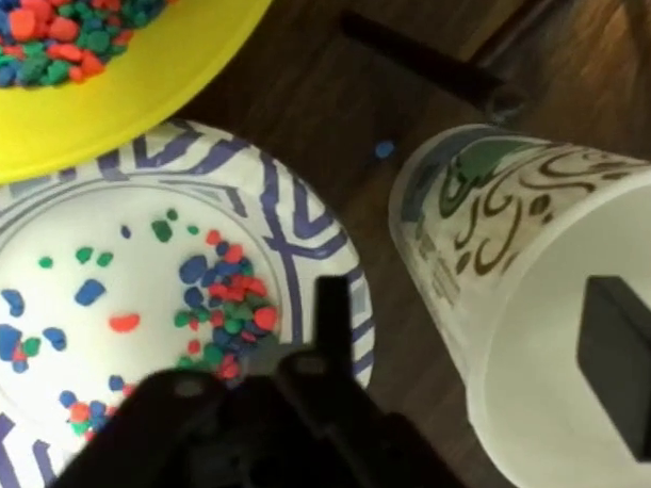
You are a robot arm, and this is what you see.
[request] Please compute the straight-line distance between the surface at (130, 38) and the black stand located at (548, 3).
(1) 45 centimetres (2) 11 centimetres (3) 22 centimetres
[reply] 2
[request] For this image, determine the depth of the black stand located at (548, 3).
(1) 17 centimetres (2) 29 centimetres (3) 5 centimetres (4) 10 centimetres
[reply] 1
[request] The surface at (454, 146) or the surface at (130, 38): which one is nearer the camera?
(1) the surface at (454, 146) (2) the surface at (130, 38)
[reply] 2
[request] the surface at (253, 340) further from lens than the surface at (341, 247)
(1) No (2) Yes
[reply] 2
[request] Is the surface at (483, 134) at a shallower depth than the surface at (95, 53)?
(1) Yes (2) No
[reply] 2
[request] Is the surface at (199, 65) out past 40 centimetres from the camera?
(1) Yes (2) No
[reply] 2
[request] Please estimate how far the surface at (95, 53) lies from the surface at (253, 340).
(1) 6 centimetres (2) 4 centimetres (3) 12 centimetres (4) 21 centimetres
[reply] 3
